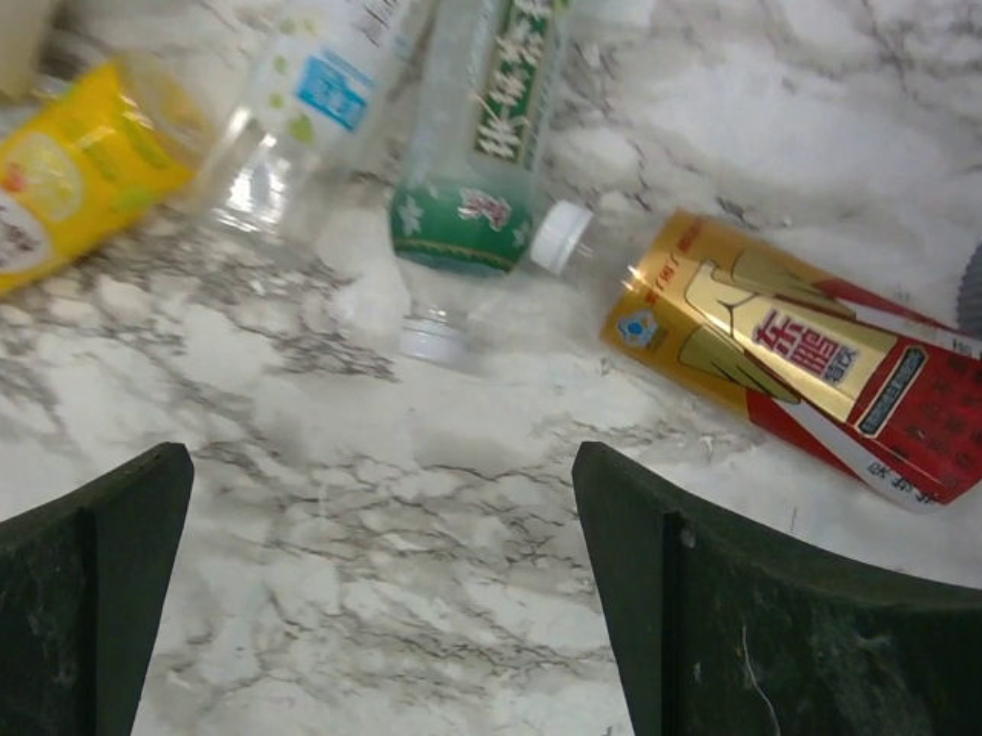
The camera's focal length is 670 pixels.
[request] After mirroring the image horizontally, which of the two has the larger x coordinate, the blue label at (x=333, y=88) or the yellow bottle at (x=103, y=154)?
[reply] the yellow bottle
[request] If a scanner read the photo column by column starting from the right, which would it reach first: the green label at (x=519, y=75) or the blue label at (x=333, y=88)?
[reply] the green label
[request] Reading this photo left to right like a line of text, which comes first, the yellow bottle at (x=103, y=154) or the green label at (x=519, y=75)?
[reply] the yellow bottle
